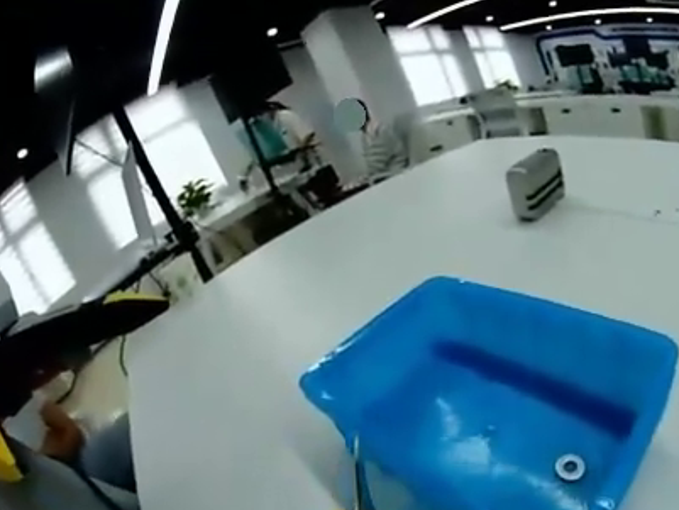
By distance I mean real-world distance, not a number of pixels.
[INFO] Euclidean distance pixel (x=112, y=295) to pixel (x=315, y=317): 21.0 cm
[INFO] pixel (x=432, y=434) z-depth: 17.5 cm
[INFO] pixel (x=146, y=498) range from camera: 20.8 cm
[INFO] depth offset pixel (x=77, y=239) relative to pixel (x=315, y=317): 301.9 cm
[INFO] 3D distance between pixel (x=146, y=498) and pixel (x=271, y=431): 12.9 cm
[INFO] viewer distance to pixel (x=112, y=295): 21.4 cm
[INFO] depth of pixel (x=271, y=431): 23.4 cm
